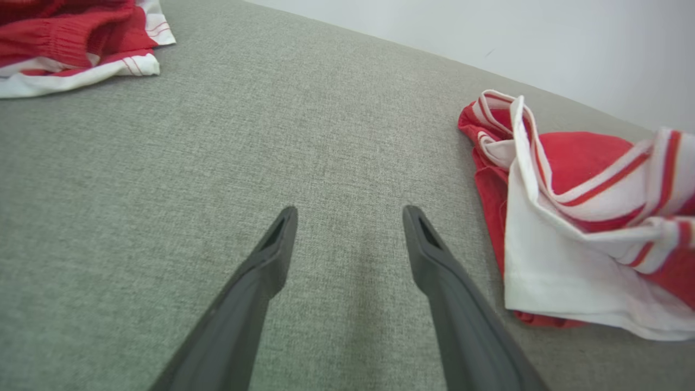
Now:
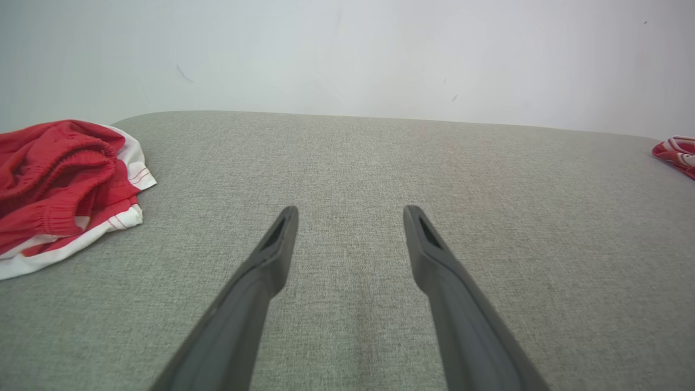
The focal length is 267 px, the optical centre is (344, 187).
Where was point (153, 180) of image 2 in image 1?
[172, 38]
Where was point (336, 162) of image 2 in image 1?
[372, 68]
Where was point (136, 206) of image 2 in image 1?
[153, 56]
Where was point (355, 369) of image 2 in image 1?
[379, 248]
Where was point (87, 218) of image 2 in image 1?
[97, 57]
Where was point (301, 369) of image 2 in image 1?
[324, 238]
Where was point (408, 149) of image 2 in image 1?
[446, 76]
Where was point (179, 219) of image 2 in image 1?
[200, 80]
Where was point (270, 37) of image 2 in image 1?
out of view
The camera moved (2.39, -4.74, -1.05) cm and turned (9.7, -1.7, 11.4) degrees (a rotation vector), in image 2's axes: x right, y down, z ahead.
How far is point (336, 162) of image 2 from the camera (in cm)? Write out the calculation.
Same point in image 1: (372, 68)
Lens distortion: small
With the camera's turn undone = (372, 68) rotated by (-9.7, 1.7, -11.4) degrees = (360, 115)
Parallax in y = 115 - 162 = -47 px
Pixels from centre = 115 - 187 = -72 px
Depth = (focal length · move down - pixels from centre · move ahead) / parallax = (267 · (-4.74) - (-72) · (-1.05)) / (-47) = (-1265.58 - 75.6) / (-47) = -1341.18 / (-47) = 28.5 cm
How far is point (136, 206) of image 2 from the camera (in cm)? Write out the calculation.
Same point in image 1: (153, 56)
Lens distortion: small
With the camera's turn undone = (153, 56) rotated by (-9.7, 1.7, -11.4) degrees = (158, 146)
Parallax in y = 146 - 206 = -60 px
Pixels from centre = 146 - 187 = -41 px
Depth = (focal length · move down - pixels from centre · move ahead) / parallax = (267 · (-4.74) - (-41) · (-1.05)) / (-60) = (-1265.58 - 43.05) / (-60) = -1308.63 / (-60) = 21.8 cm
